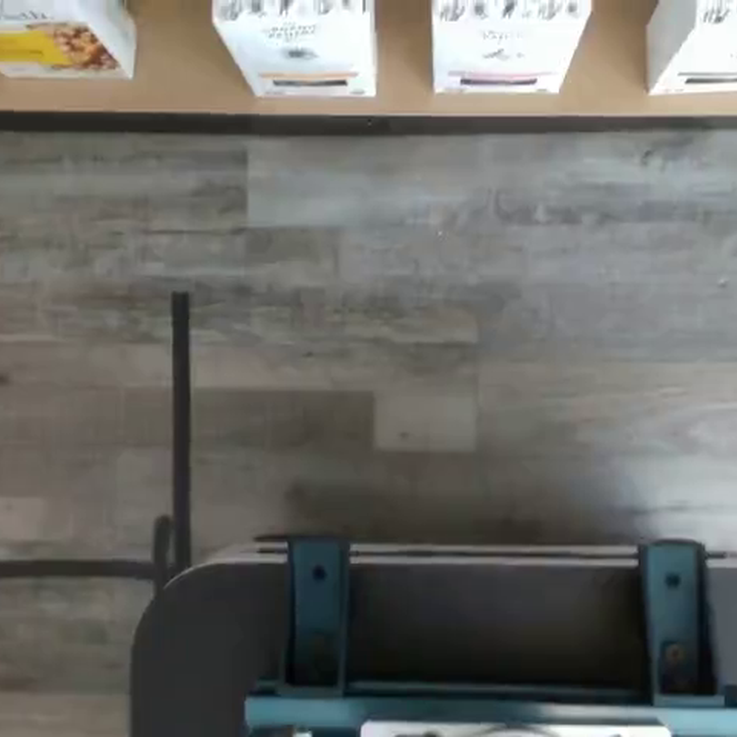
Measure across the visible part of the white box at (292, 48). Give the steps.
Real size ~ 12.4 cm
Edges: (229, 48), (375, 48)
Size in the image = 375 - 229 = 146 px
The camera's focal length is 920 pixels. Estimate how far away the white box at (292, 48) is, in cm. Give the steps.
Distance from the camera = focal length * real size / size in the image = 920 * 12.4 / 146 = 78.1 cm
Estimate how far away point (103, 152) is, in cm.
100.3
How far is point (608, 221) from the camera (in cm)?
96.0
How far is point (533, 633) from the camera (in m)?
0.641
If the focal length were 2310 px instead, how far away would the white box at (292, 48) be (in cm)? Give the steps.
Distance from the camera = focal length * real size / size in the image = 2310 * 12.4 / 146 = 196.2 cm
